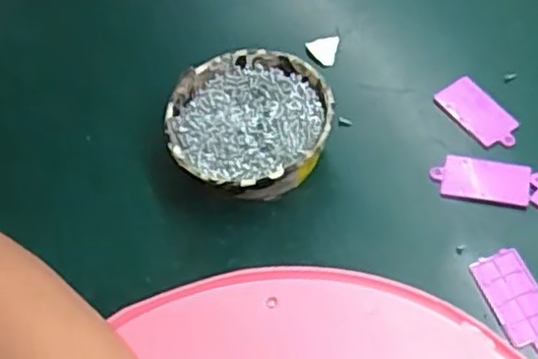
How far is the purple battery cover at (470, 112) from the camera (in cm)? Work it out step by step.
Edge pixels: (448, 85), (513, 145)
Real size ≈ 6.6 cm
Size in the image = √((513 − 448)² + (145 − 85)²) = 88 px
Focal length ≈ 690 px
Depth = focal length × real size / size in the image = 690 × 6.6 / 88 = 51.8 cm
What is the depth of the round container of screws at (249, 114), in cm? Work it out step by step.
Edge pixels: (163, 122), (332, 122)
Real size ≈ 12.1 cm
Size in the image = 332 − 163 = 169 px
Depth = focal length × real size / size in the image = 690 × 12.1 / 169 = 49.4 cm
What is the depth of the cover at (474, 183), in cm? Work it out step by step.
Edge pixels: (430, 172), (530, 186)
Real size ≈ 7.1 cm
Size in the image = √((530 − 430)² + (186 − 172)²) = 101 px
Depth = focal length × real size / size in the image = 690 × 7.1 / 101 = 48.5 cm
